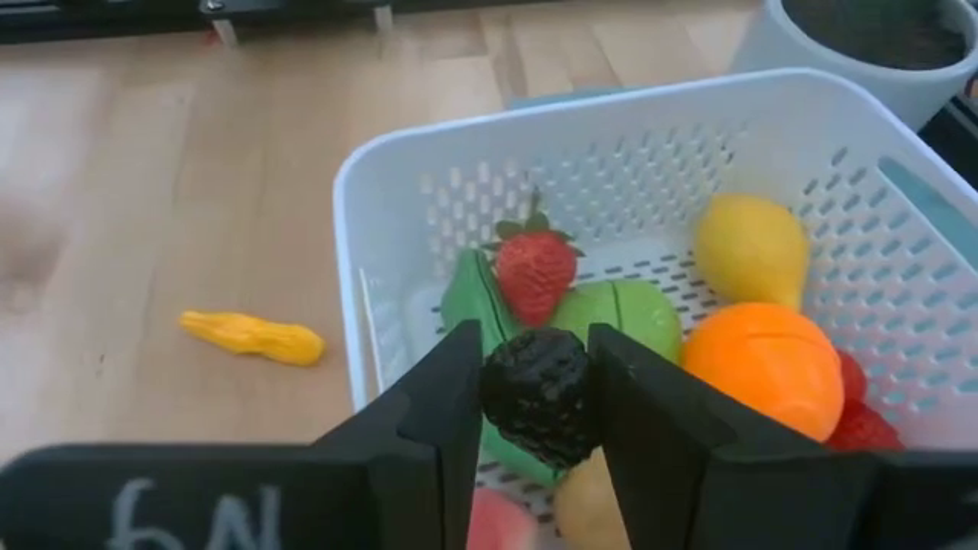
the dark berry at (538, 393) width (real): 2 cm
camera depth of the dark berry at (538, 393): 9 cm
